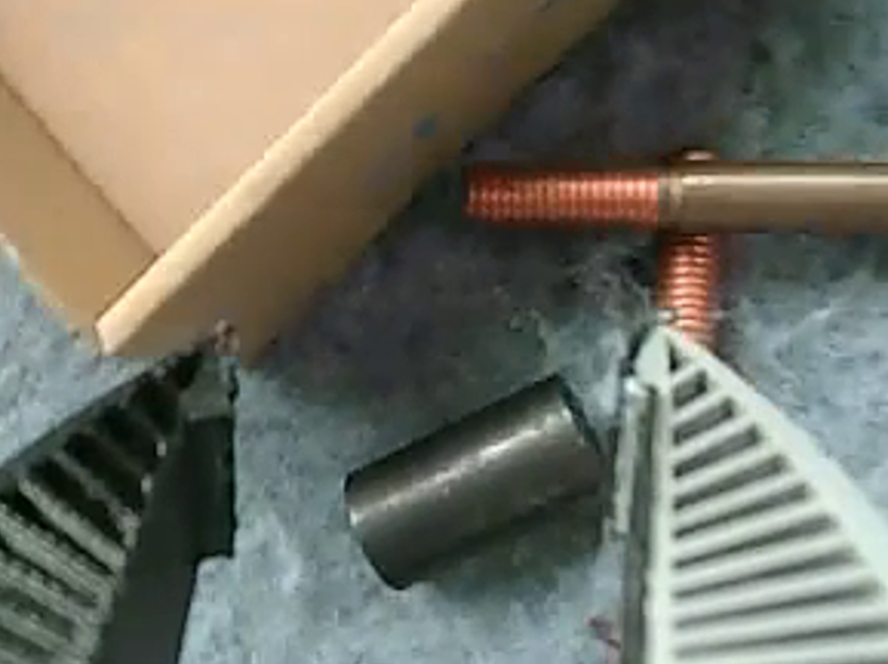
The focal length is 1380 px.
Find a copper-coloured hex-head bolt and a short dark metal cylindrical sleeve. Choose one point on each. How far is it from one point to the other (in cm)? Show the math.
Copper-coloured hex-head bolt: pixel (760, 192), depth ≈ 18.7 cm
Short dark metal cylindrical sleeve: pixel (474, 481), depth ≈ 18.8 cm
Offset across the image ≈ 5.5 cm
Depth offset = 18.8 - 18.7 = 0.1 cm
Straight-line distance = sqrt(offset across the image^2 + depth offset^2) = sqrt(5.5^2 + 0.1^2) = 5.5 cm
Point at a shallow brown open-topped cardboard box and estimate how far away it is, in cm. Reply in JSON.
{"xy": [560, 7], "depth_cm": 18.9}
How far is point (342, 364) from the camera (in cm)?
21.2
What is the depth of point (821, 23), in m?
0.199
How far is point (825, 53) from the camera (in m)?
0.198
